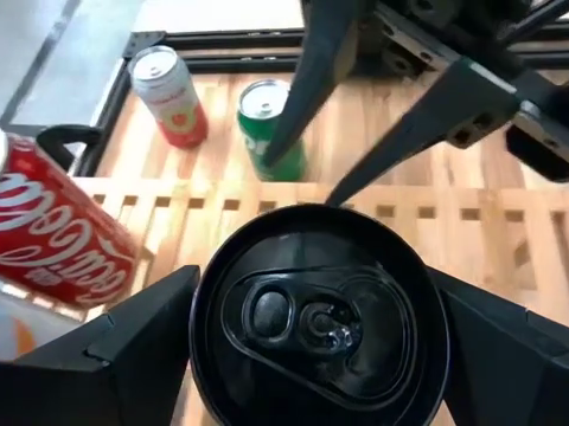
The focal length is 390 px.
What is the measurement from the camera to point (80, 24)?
218.4cm

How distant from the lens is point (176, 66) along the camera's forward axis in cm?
43.1

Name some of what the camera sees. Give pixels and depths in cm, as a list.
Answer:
- upright black-lidded white can (318, 320): 8.6 cm

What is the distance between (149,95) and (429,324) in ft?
1.392

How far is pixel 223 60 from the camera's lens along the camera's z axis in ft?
1.906

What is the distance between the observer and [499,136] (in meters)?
0.475

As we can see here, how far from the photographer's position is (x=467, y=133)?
6.48 inches

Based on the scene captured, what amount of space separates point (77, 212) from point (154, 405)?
15.2cm

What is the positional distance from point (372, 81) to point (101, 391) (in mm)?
556

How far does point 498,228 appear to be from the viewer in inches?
9.84

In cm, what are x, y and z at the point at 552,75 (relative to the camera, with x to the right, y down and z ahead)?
(35.3, -18.2, 51.4)

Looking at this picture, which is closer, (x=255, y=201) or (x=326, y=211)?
(x=326, y=211)

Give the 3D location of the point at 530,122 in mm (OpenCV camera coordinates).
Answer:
(95, -35, 151)

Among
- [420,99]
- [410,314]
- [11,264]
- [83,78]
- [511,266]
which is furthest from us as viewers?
[83,78]

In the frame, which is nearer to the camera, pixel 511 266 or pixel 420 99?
pixel 420 99

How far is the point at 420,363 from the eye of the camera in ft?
0.279

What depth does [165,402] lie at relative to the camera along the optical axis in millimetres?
77

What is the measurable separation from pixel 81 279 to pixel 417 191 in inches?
8.70
